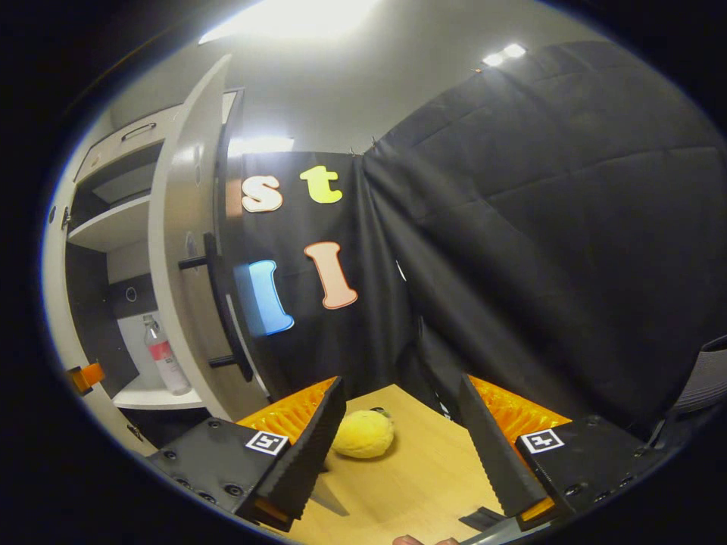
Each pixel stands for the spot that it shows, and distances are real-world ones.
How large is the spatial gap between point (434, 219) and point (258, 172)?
2.734 feet

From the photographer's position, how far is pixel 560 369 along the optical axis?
20.17 inches

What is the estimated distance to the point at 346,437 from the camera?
0.506 metres

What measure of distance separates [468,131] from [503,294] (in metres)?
0.691

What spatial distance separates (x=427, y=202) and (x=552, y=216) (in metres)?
0.515

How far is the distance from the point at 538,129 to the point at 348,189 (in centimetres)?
99.8

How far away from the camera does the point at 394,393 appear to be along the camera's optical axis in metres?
0.857

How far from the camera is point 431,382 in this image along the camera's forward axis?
101.0cm

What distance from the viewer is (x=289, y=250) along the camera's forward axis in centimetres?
95.3

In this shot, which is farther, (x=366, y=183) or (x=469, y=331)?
(x=366, y=183)

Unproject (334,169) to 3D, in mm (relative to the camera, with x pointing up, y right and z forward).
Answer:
(663, -185, 1257)

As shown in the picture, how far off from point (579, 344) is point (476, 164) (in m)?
0.757

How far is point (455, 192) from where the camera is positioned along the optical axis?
0.796 metres

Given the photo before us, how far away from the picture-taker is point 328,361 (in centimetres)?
89.8

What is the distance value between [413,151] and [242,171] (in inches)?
30.92

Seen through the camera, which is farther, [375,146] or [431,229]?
[375,146]

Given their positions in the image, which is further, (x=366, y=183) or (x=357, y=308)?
(x=366, y=183)

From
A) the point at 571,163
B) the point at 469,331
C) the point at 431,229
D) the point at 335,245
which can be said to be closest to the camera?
the point at 571,163

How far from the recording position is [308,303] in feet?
3.011

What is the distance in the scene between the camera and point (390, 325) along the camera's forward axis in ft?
3.500

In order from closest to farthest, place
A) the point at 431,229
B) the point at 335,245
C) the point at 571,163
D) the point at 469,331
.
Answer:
the point at 571,163
the point at 469,331
the point at 431,229
the point at 335,245

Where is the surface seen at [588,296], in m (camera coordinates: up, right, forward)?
(-0.072, 0.609, 0.442)

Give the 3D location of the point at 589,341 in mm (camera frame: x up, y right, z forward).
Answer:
(-229, 638, 435)
